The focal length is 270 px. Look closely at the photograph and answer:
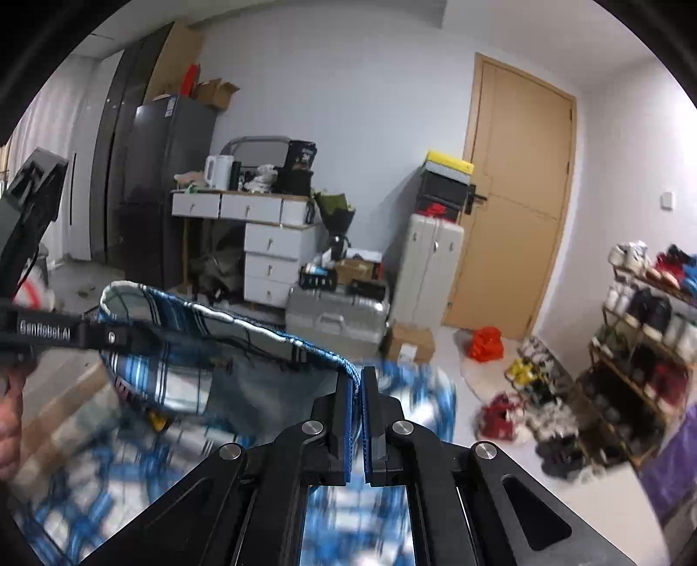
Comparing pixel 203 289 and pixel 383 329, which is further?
pixel 203 289

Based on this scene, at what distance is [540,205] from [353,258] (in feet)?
4.383

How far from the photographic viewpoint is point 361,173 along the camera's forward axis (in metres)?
1.539

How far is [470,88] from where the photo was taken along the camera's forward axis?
1.246m

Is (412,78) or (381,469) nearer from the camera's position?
(381,469)

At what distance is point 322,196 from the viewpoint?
4.450 ft

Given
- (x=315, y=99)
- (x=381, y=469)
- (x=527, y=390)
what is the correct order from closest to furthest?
(x=381, y=469) → (x=527, y=390) → (x=315, y=99)

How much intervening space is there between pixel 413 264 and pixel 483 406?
74.1cm

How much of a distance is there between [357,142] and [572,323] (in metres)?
1.811

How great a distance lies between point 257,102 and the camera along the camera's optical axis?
4.696 ft

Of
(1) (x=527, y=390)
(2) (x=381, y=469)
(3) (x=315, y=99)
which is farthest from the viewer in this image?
(3) (x=315, y=99)

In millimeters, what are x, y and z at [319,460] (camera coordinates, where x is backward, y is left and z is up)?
(-70, 10, -47)

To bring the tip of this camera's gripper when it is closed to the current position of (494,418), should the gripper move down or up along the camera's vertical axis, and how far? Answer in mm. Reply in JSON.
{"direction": "down", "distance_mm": 416}

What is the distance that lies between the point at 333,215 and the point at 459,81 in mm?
1288

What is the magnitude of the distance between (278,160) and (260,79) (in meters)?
0.726

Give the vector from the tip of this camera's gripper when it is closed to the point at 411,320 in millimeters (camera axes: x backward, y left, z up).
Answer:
(-1192, -282, -64)

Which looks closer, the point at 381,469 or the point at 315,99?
the point at 381,469

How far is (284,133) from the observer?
1500mm

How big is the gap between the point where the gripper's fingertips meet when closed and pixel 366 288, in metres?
1.059

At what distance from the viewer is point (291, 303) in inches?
46.12

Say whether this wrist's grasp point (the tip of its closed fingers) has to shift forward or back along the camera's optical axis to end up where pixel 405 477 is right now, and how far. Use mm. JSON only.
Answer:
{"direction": "back", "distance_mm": 64}

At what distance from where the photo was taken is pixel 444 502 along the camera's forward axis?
0.160ft

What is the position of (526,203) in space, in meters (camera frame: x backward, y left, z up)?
(-1.444, -1.139, 0.638)

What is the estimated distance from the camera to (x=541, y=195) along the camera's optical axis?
4.596 feet

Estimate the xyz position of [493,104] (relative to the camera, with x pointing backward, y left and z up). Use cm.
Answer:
(-125.9, -92.4, 129.5)

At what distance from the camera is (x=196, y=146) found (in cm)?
140.6

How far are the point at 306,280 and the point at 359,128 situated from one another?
1057 millimetres
